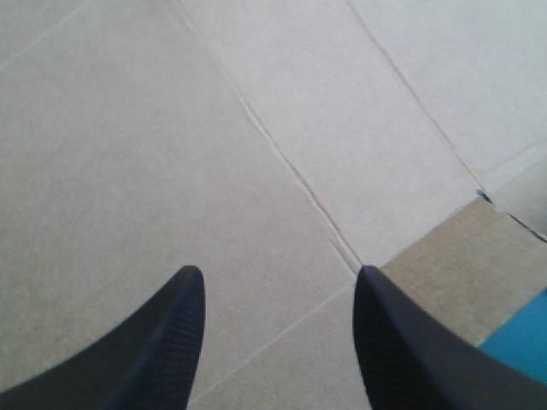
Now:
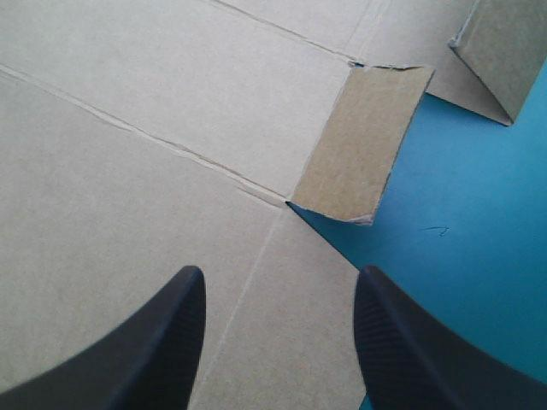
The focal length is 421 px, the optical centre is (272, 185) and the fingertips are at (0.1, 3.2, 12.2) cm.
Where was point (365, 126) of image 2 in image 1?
[484, 264]
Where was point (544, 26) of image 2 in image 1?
out of view
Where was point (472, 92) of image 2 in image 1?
out of view
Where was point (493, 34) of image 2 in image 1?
out of view
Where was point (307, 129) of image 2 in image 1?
[414, 224]
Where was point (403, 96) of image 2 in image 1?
[538, 265]
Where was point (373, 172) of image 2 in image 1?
[483, 313]
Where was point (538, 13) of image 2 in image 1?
out of view
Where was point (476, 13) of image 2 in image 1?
out of view
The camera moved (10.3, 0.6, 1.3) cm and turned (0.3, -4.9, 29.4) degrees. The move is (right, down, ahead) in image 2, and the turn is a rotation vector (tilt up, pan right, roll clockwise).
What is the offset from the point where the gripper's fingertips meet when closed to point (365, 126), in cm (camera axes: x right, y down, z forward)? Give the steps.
In image 1: (484, 264)
Lens distortion: small
Corrected for the turn = (484, 264) rotated by (-0.3, 4.9, -29.4) degrees = (543, 141)
Disparity in x = 543 - 365 = 178 px
Pixels from centre = 543 - 272 = 271 px
Depth = (focal length × move right - pixels from centre × move ahead) / disparity = (421 × 10.3 - 271 × 1.3) / 178 = (4336.3 - 352.3) / 178 = 3984 / 178 = 22.4 cm
Right of the camera = (x - centre x) × depth / focal length = (365 - 272) × 22.4 / 421 = 4.9 cm
Down from the camera = (y - centre y) × depth / focal length = (126 - 185) × 22.4 / 421 = -3.1 cm
From the fingertips = (right, down, depth) - fingertips = (4.9, -3.1, 22.4) - (0.1, 3.2, 12.2) = (4.8, -6.3, 10.2) cm
Would closing now pinch that exact spot? no
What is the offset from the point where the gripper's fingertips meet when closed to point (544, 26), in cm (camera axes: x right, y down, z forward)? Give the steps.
In image 1: out of view, so can't triangulate
Depth ≈ 24.2 cm
Right of the camera ≈ 15.5 cm
Down from the camera ≈ -9.0 cm
From the fingertips = (right, down, depth) - fingertips = (15.5, -9.0, 24.2) - (0.1, 3.2, 12.2) = (15.4, -12.2, 12.0) cm
Would closing now pinch that exact spot? no
